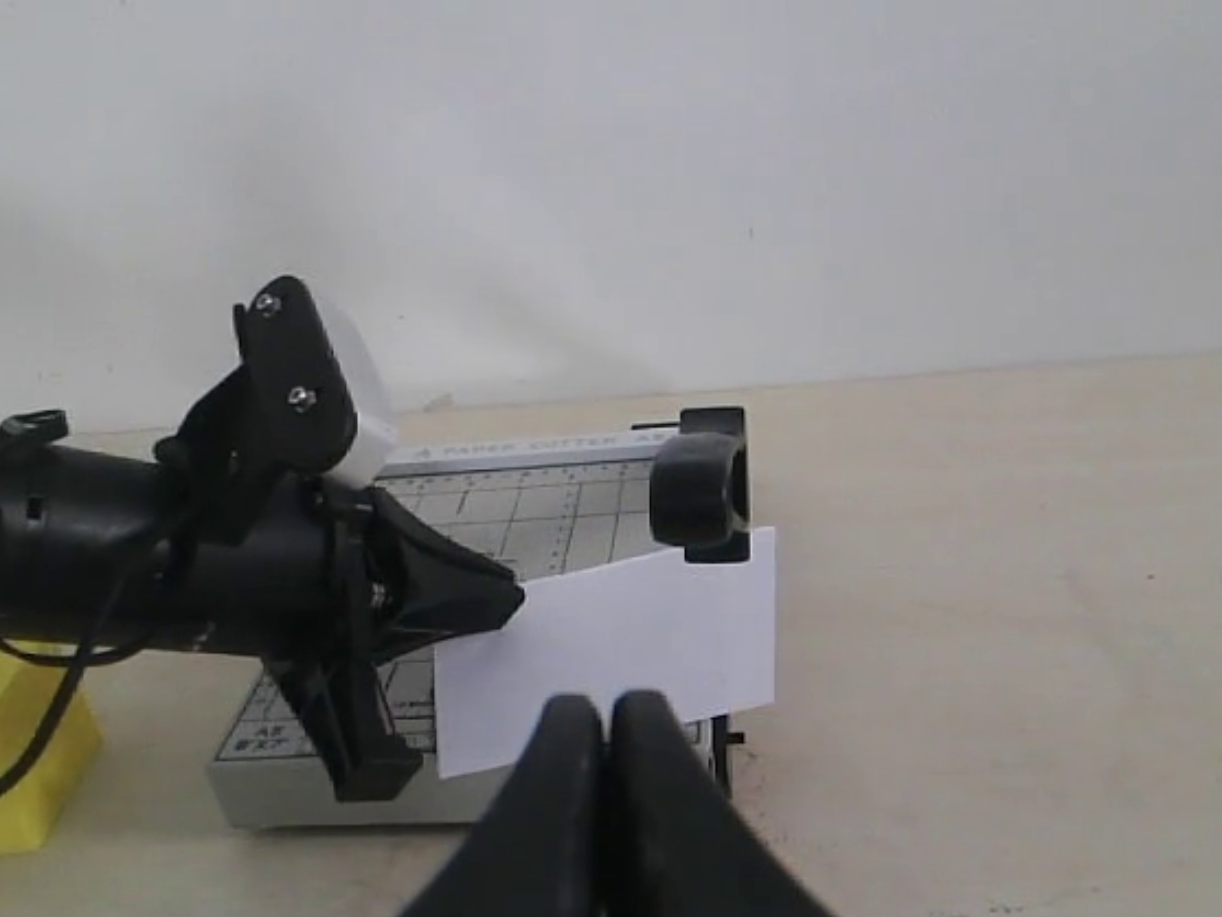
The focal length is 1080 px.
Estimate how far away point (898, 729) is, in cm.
40.8
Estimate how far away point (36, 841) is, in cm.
41.4
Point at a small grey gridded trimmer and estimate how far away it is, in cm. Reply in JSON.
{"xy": [549, 505], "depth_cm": 51.4}
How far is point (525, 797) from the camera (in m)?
0.092
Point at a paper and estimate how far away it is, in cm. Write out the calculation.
Location: (674, 626)
Edges: (434, 692), (774, 613)
Apparent span = √((774 − 434)² + (692 − 613)²) = 349 px
Physical span ≈ 11.7 cm
Depth = focal length × physical span ÷ apparent span = 1080 × 11.7 ÷ 349 = 36.2 cm
